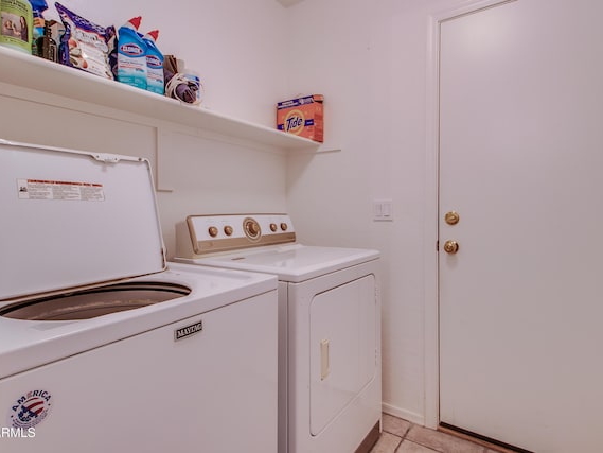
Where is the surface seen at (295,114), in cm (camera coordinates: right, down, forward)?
(-4, -71, 223)

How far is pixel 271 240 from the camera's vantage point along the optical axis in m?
1.98

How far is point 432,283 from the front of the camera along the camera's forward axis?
6.19ft

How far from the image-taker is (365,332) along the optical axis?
5.45 ft

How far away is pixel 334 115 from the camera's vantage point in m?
2.23

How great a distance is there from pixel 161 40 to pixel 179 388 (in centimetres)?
155

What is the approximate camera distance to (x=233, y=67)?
2046 mm

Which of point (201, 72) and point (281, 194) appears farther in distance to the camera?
point (281, 194)

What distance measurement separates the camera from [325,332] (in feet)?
4.42

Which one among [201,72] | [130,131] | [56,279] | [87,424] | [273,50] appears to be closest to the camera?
[87,424]

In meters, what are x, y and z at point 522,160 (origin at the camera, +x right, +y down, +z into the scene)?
(1.04, -0.31, 1.67)

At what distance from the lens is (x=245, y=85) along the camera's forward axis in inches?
83.6

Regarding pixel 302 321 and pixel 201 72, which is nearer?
pixel 302 321

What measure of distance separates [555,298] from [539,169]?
59 cm

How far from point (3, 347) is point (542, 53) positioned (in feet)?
7.00

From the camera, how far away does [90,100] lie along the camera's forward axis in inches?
54.1

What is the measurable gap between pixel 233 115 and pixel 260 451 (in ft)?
5.47

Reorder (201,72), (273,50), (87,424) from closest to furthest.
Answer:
(87,424)
(201,72)
(273,50)

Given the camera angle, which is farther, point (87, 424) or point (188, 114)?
point (188, 114)

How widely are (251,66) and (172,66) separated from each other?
0.73 m

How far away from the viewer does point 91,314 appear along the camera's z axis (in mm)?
1082

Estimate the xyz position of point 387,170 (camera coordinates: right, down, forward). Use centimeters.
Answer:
(49, -32, 203)

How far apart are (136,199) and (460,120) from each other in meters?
1.58
